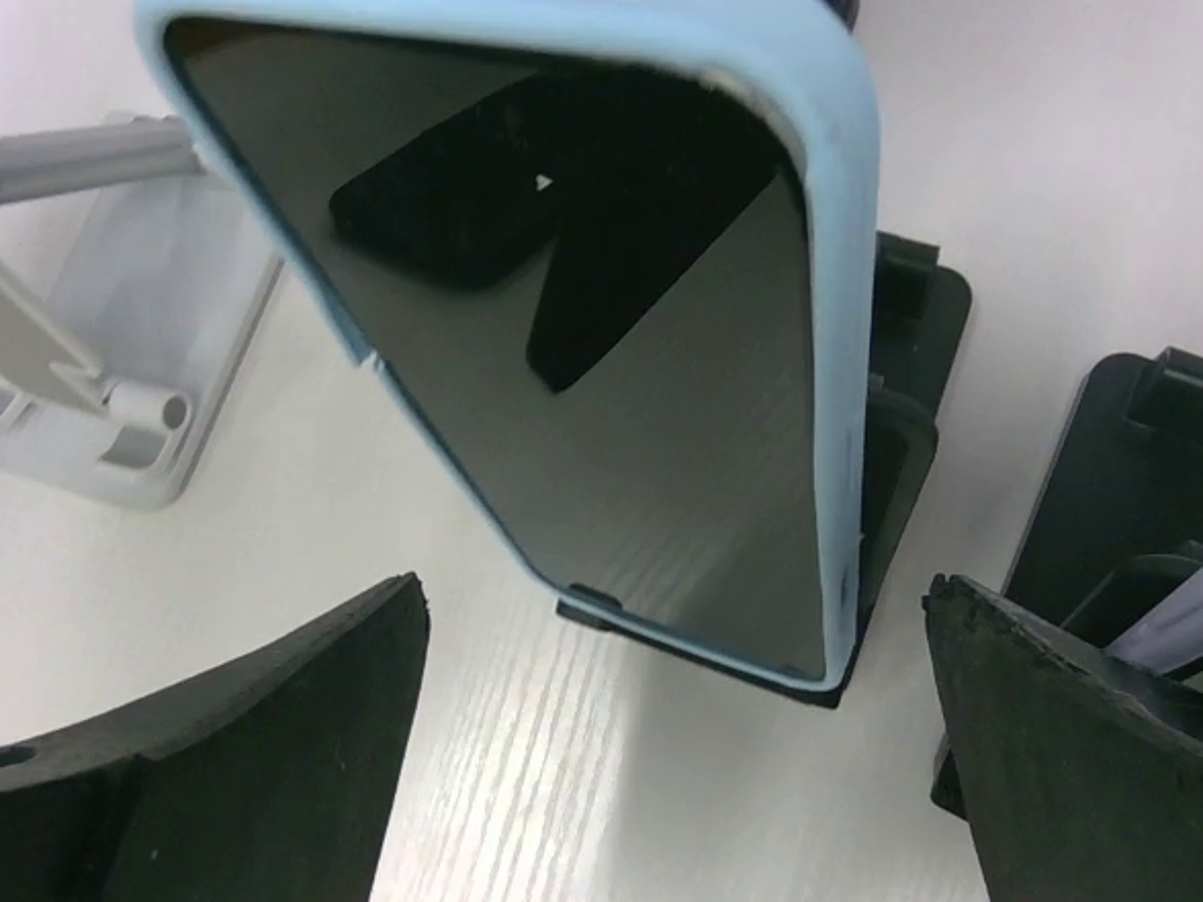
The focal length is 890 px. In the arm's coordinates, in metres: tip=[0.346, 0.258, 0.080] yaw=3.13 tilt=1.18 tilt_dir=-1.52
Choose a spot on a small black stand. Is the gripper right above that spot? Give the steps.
Small black stand: pixel (921, 307)
Going straight down, the gripper lands at: (690, 609)
Error right in the picture ≈ 0.052 m
Error up in the picture ≈ 0.082 m
Picture right, in the arm's axes = (cos(yaw), sin(yaw)) = (cos(3.13), sin(3.13)) = (-1.000, 0.012)
Picture up, in the arm's axes = (-sin(yaw), cos(yaw)) = (-0.012, -1.000)
Move = error right * picture right + error up * picture up = 0.052 * (-1.000, 0.012) + 0.082 * (-0.012, -1.000) = (-0.053, -0.081) m
New position = tip + move = (0.346, 0.258) + (-0.053, -0.081) = (0.293, 0.177) m
Distance to move = sqrt((-0.053)^2 + (-0.081)^2) = 0.097 m
Lined up (within 0.02 m)? 0.097 >= 0.02, so no
